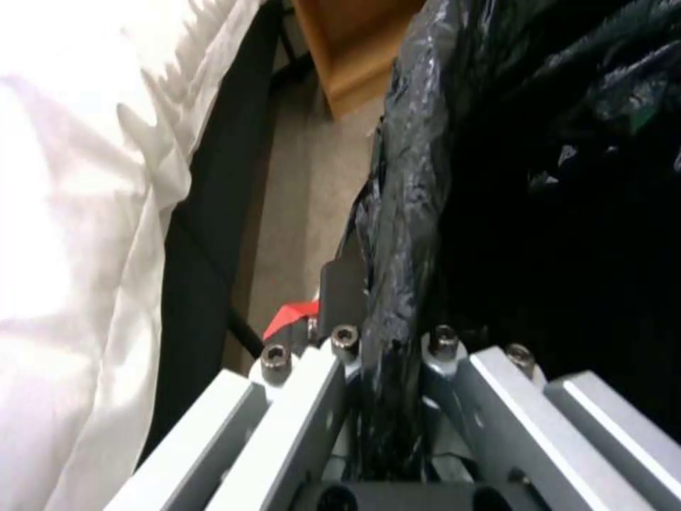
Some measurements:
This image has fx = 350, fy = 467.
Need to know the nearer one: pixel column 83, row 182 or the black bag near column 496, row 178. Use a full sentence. Of pixel column 83, row 182 and the black bag near column 496, row 178, nearest the camera position is the black bag near column 496, row 178.
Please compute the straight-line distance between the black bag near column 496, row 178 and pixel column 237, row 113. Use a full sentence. Going straight from the black bag near column 496, row 178 to pixel column 237, row 113 covers 57 cm.
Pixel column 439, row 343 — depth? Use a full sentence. The camera is separated from pixel column 439, row 343 by 9 cm.
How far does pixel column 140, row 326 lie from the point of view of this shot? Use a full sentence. Relative to the camera, pixel column 140, row 326 sits at a depth of 25 cm.
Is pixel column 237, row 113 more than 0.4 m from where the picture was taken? Yes
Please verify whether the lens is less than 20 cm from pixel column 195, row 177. No
